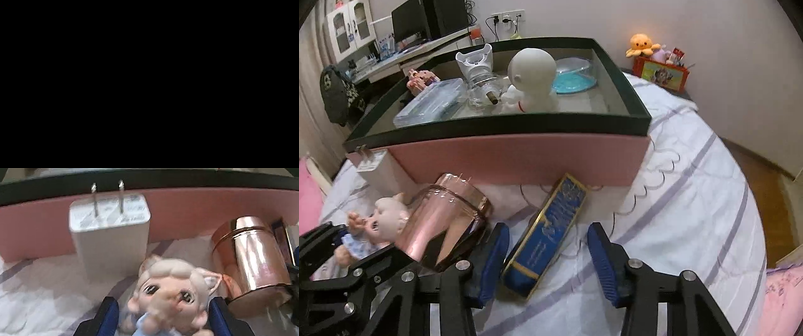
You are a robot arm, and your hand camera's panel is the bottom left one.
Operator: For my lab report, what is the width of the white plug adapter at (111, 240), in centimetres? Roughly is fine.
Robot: 4 cm
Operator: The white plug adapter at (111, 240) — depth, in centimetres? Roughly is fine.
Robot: 10 cm
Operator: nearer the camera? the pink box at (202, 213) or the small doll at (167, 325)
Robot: the small doll
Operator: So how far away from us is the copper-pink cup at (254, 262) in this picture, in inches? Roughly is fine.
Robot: 5 in
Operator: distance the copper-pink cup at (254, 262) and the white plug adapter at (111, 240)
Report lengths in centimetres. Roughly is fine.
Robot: 8 cm
